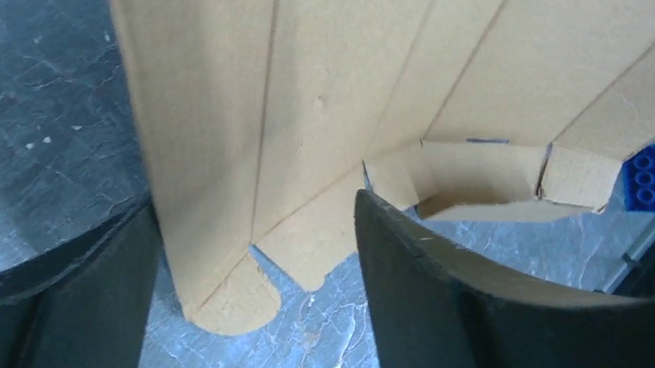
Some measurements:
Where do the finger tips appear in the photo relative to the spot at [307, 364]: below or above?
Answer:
In the photo, the finger tips are above the spot at [307, 364].
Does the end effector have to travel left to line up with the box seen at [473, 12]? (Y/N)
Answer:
N
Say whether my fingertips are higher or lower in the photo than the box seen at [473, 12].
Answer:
The fingertips are lower in the photo.
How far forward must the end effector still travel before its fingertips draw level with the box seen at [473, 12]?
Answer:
Along where the gripper points, the separation between its tips and the box seen at [473, 12] is 88 millimetres.
